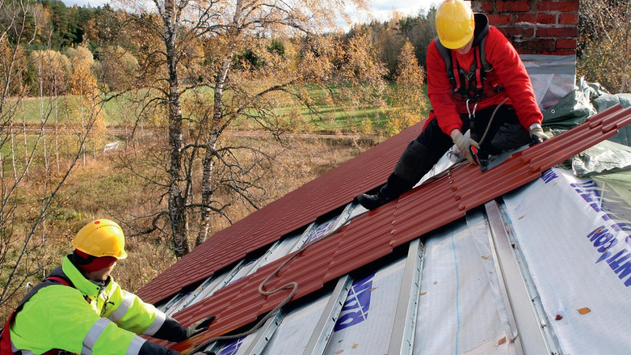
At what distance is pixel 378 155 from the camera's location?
8641 millimetres

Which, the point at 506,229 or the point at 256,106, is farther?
the point at 256,106

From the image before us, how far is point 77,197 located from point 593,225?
110 feet

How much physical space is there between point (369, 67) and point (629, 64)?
10.5 metres

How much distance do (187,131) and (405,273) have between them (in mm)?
17251

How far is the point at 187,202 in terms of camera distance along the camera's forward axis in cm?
1883

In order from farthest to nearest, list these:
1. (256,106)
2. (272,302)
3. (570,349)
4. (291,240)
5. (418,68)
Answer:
(418,68) → (256,106) → (291,240) → (272,302) → (570,349)

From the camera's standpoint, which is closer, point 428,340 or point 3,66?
point 428,340

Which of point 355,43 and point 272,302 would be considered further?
point 355,43

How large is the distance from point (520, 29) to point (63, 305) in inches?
187

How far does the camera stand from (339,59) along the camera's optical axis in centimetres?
2042

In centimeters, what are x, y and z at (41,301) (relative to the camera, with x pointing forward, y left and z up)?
(284, 158, -71)

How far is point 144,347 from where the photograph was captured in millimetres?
2750

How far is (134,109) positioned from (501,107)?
1673 cm

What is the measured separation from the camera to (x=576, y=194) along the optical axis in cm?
251

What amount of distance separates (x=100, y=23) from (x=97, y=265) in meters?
15.4

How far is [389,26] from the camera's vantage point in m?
66.6

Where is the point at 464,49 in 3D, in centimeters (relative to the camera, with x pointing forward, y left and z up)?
(385, -116, 100)

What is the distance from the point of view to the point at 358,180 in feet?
22.4

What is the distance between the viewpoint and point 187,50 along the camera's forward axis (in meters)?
17.2

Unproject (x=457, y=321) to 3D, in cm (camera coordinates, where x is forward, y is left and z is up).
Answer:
(211, -60, -61)

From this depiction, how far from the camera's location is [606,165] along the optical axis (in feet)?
9.23

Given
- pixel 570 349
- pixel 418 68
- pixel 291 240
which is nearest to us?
pixel 570 349
